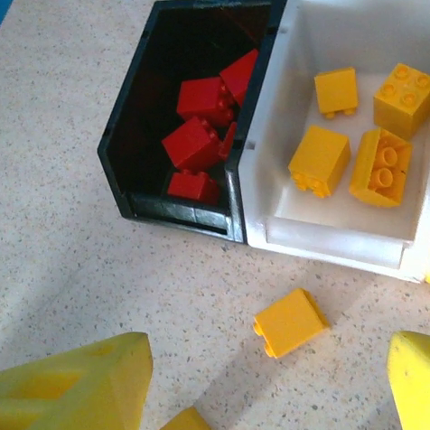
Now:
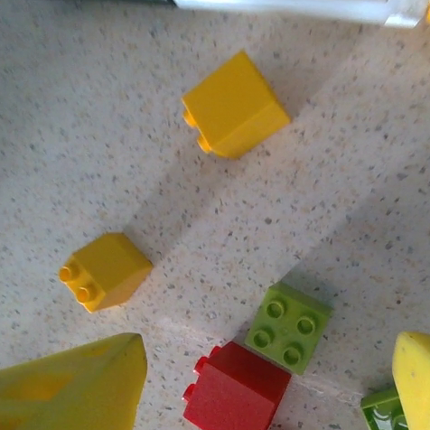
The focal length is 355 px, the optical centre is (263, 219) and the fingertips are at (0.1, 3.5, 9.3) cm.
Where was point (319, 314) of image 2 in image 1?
out of view
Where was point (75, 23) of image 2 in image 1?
[165, 234]
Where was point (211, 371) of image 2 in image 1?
out of view
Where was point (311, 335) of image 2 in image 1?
out of view
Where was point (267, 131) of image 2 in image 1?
[314, 338]
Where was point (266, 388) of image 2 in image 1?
out of view
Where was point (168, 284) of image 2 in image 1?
out of view
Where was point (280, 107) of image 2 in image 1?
[322, 317]
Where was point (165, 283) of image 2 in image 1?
out of view
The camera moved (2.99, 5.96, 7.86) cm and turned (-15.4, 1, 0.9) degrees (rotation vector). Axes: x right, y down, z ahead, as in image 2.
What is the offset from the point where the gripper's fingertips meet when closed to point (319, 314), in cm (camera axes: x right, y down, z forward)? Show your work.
In image 1: out of view, so can't triangulate
Depth by eye ≈ 16.3 cm
Right of the camera = (x - centre x) * depth / focal length = (319 - 263) * 16.3 / 355 = 2.6 cm
Down from the camera = (y - centre y) * depth / focal length = (314 - 219) * 16.3 / 355 = 4.4 cm
Offset = (right, down, depth) - fingertips = (2.6, 4.4, 16.3) - (0.1, 3.5, 9.3) = (2.5, 0.9, 7.0) cm
If I closed now, would that point be between the fingertips? no
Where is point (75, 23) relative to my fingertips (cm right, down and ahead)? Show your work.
In image 1: (165, 234)
Lens distortion: small
Corrected for the turn = (165, 234) rotated by (15.4, -1, -0.9) degrees = (155, 139)
Shift in y = 139 - 23 = 116 px
Pixels from centre = 139 - 219 = -80 px
Depth = (focal length * move down - pixels from centre * move ahead) / shift = (355 * 5.96 - (-80) * 7.86) / 116 = (2115.8 - (-628.8)) / 116 = 2744.6 / 116 = 23.7 cm
Right of the camera ≈ -12.7 cm
Down from the camera ≈ -13.3 cm
Offset = (right, down, depth) - fingertips = (-12.7, -13.3, 23.7) - (0.1, 3.5, 9.3) = (-12.8, -16.8, 14.4) cm
If I closed now, would that point be between the fingertips? no
